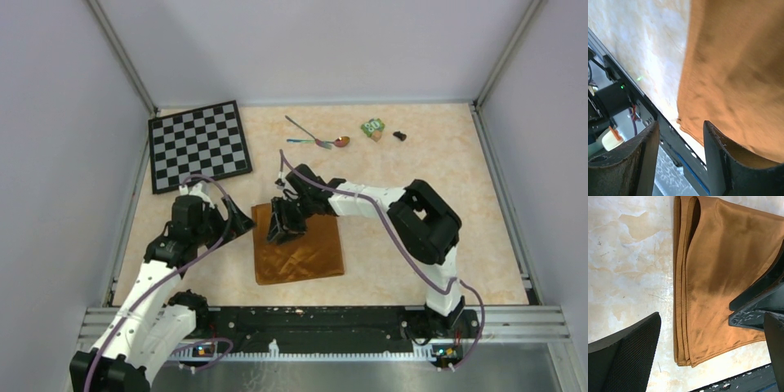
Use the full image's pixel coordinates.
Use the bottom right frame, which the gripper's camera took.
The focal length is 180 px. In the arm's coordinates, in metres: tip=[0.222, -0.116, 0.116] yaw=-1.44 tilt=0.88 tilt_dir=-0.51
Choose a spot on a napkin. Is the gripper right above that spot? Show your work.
Napkin: pixel (720, 273)
Going straight down, the gripper lands at: (665, 295)
Offset right in the image ≈ 0.089 m
Offset up in the image ≈ 0.025 m
Image right, in the arm's axes = (cos(yaw), sin(yaw)) = (cos(-1.44), sin(-1.44)) = (0.130, -0.991)
Image up, in the arm's axes = (-sin(yaw), cos(yaw)) = (0.991, 0.130)
Move = offset right · image right + offset up · image up = 0.089 · (0.130, -0.991) + 0.025 · (0.991, 0.130) = (0.036, -0.085) m
Target = tip + move = (0.222, -0.116) + (0.036, -0.085) = (0.258, -0.201) m
Distance to move = √(0.036² + (-0.085)²) = 0.092 m
Lined up (within 0.02 m)? 0.092 ≥ 0.02, so no
